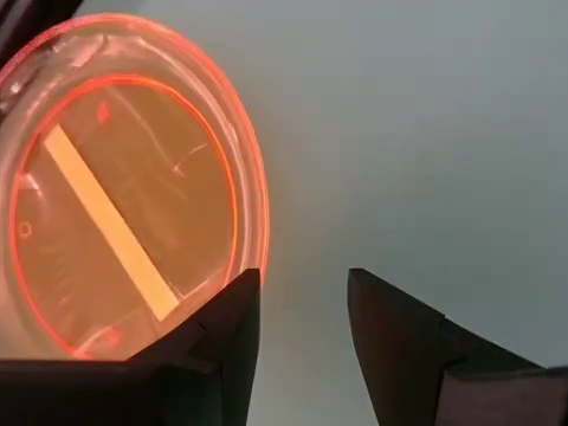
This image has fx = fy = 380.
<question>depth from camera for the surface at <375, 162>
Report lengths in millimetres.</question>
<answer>About 117 millimetres</answer>
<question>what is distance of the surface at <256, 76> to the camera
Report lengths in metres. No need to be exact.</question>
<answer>About 0.13 metres</answer>
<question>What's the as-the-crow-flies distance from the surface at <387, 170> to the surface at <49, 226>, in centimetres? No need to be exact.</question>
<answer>About 13 centimetres</answer>
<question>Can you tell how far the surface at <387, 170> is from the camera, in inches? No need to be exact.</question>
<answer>About 5 inches</answer>
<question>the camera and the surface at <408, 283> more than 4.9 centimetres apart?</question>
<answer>Yes</answer>
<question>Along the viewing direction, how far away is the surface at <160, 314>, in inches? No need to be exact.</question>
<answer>About 5 inches</answer>
